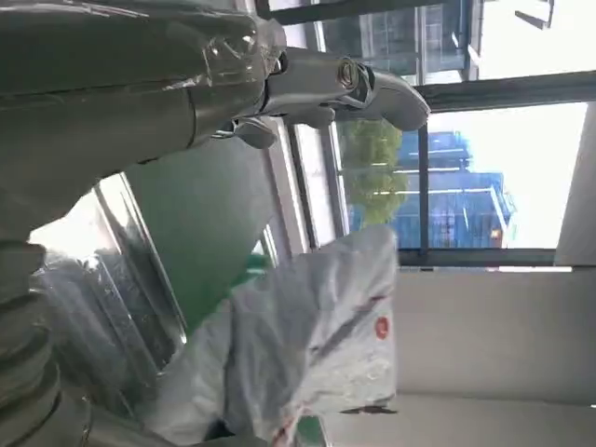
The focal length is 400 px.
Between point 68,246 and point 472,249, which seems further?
point 472,249

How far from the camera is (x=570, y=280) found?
249.9 cm

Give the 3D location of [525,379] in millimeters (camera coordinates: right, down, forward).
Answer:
(1711, 1172, 2884)

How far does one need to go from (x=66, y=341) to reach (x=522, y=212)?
9.311 ft

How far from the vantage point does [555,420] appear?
282.4 cm

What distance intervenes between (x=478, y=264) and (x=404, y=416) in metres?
1.397

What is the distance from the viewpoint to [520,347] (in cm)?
279.2

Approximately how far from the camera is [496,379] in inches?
116.34

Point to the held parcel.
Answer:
(318,336)

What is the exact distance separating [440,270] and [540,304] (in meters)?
0.701

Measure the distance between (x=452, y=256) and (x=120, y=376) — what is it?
277.4cm

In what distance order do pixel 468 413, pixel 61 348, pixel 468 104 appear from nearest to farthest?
pixel 61 348 < pixel 468 104 < pixel 468 413

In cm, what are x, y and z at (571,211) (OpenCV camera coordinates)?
(164.8, -7.1, 230.3)

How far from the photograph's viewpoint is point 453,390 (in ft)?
10.238

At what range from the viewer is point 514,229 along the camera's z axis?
2.650 m

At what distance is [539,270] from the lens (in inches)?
99.88

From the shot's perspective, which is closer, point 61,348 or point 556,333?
point 61,348

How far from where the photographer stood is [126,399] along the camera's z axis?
352 mm
